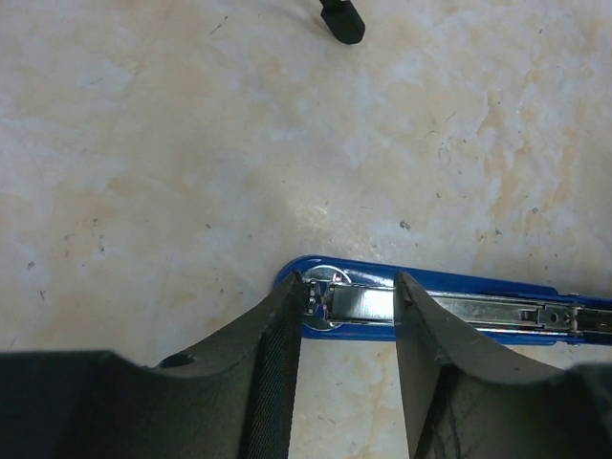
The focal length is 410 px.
**Question:** depth from camera for the spot at pixel (103, 291)
No need to be exact. Don't use digits.
**Answer:** Seventeen centimetres.

**Question:** Find the distance between the spot at pixel (309, 271) and the camera. No need to be exact. Don't use digits.
**Answer:** Nineteen centimetres.

**Question:** Say the depth of the spot at pixel (22, 55). No need to be exact. Don't use digits.
**Answer:** Eighteen centimetres.

**Question:** At what distance from the camera does the spot at pixel (555, 326) appear? No need to be exact. Don't use digits.
**Answer:** Nineteen centimetres.

